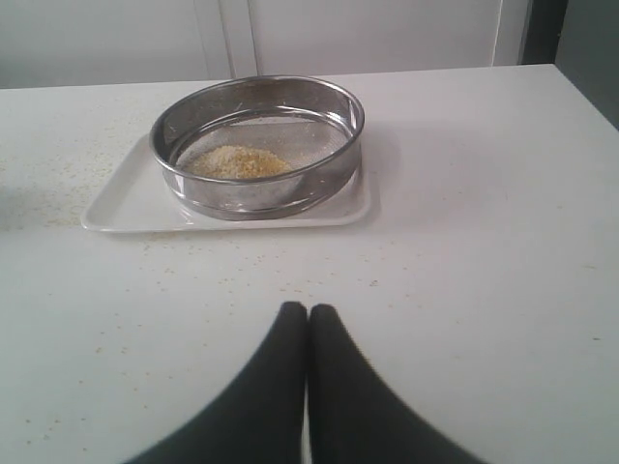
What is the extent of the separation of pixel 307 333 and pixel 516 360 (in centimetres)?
23.5

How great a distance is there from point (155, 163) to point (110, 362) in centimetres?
25.7

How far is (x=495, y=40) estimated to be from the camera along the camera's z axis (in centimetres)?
102.5

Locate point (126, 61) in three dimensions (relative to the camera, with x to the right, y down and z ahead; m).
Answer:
(-0.415, -0.343, 1.096)

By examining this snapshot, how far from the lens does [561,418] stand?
258 millimetres

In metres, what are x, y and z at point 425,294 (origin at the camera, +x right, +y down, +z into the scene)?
(0.082, 0.058, 0.336)

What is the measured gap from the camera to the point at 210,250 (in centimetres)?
39.2

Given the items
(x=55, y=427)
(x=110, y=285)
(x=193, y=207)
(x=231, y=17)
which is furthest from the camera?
(x=231, y=17)

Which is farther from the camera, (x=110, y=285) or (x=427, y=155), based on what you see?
(x=427, y=155)

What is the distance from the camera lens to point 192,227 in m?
0.407

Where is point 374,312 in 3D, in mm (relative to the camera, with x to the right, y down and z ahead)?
(45, 69, 326)

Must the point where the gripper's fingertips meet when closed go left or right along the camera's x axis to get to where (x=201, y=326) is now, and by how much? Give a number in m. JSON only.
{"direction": "left", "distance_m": 0.072}

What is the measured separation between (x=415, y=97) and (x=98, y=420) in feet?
1.632

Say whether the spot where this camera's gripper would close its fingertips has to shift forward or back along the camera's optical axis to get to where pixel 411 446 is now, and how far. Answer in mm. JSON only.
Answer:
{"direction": "back", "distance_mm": 57}

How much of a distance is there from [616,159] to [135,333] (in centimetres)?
44.9

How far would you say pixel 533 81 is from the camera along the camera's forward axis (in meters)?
0.617

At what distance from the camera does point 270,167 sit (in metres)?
0.458

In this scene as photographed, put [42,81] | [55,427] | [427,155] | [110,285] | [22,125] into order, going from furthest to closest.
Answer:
1. [42,81]
2. [22,125]
3. [427,155]
4. [110,285]
5. [55,427]

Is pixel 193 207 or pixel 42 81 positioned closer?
pixel 193 207

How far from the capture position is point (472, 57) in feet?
3.455

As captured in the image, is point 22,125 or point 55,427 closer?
point 55,427

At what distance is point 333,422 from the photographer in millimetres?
70

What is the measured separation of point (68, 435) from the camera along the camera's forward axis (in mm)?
271

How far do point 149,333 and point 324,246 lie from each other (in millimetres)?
146

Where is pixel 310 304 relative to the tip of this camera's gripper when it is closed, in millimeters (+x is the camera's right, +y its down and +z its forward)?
(2, 33, 216)

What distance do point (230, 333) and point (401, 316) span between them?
116 mm

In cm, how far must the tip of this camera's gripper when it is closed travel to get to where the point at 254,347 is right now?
20.0
